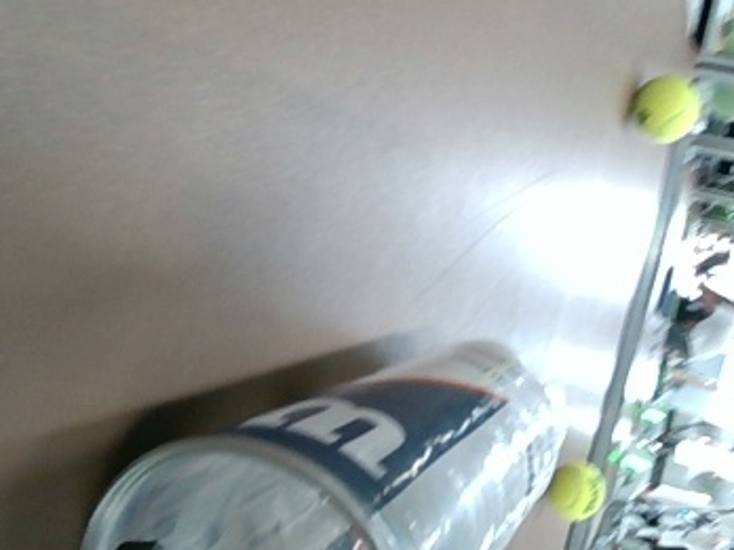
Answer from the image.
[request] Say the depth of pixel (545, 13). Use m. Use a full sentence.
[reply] The estimated depth of pixel (545, 13) from the camera is 0.43 meters.
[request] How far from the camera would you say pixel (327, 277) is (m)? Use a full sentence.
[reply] The camera depth at pixel (327, 277) is 0.26 meters.
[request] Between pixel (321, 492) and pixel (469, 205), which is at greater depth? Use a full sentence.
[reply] From the camera's viewpoint, the farther of pixel (321, 492) and pixel (469, 205) is pixel (469, 205).
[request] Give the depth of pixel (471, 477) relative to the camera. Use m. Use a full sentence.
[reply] The camera sees pixel (471, 477) at a depth of 0.21 meters.
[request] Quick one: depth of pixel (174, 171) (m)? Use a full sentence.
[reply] The camera sees pixel (174, 171) at a depth of 0.18 meters.
